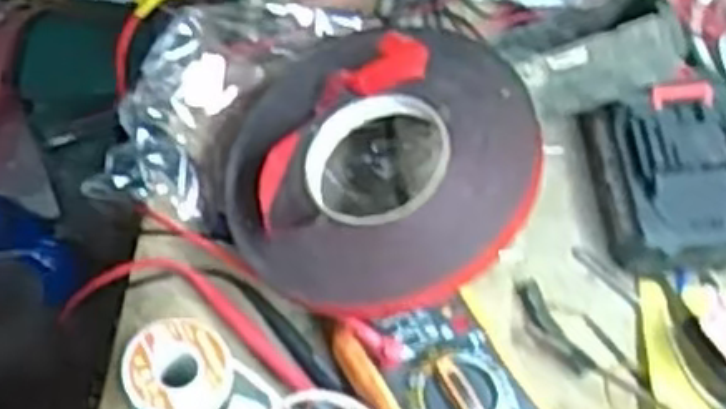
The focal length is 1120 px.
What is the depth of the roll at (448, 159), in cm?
59.6
